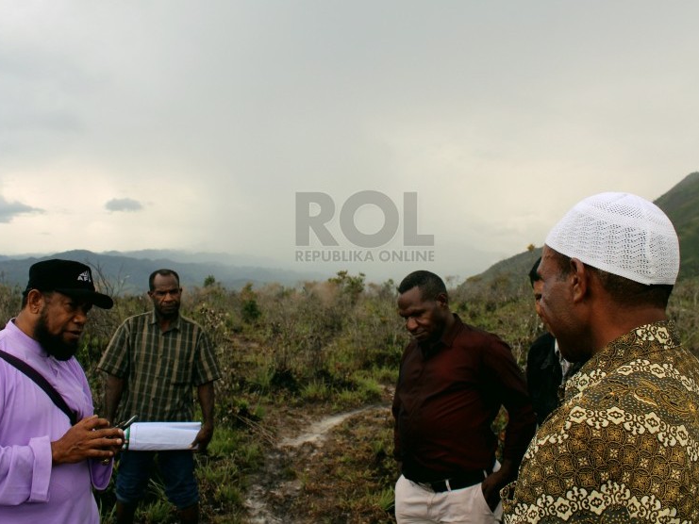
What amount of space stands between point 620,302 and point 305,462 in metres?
4.81

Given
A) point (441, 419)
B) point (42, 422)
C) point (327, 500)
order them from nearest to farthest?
point (42, 422) < point (441, 419) < point (327, 500)

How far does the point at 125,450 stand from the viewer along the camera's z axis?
330cm

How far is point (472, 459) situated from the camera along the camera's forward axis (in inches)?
103

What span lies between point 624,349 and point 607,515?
37 centimetres

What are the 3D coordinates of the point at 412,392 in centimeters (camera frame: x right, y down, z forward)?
(37, 77, 286)

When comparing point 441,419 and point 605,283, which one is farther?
point 441,419

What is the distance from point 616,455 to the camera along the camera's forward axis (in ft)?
3.03

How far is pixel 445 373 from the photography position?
8.94ft

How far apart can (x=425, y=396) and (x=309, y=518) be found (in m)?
2.30

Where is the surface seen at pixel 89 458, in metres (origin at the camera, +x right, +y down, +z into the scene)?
(-1.14, 0.86, 2.17)

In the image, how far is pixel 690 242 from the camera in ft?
168

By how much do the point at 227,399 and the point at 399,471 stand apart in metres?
3.82

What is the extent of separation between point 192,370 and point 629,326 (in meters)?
3.24

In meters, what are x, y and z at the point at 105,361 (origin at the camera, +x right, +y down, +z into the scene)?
(-1.75, 0.72, 3.55)

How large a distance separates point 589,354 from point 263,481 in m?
4.44

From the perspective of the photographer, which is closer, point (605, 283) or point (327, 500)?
point (605, 283)

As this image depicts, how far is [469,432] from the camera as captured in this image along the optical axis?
8.65 ft

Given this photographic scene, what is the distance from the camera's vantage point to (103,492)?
14.2ft

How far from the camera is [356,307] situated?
12797 millimetres

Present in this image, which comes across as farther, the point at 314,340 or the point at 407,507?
the point at 314,340

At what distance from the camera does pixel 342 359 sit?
28.6ft

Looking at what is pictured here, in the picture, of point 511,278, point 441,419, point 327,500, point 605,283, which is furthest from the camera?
point 511,278
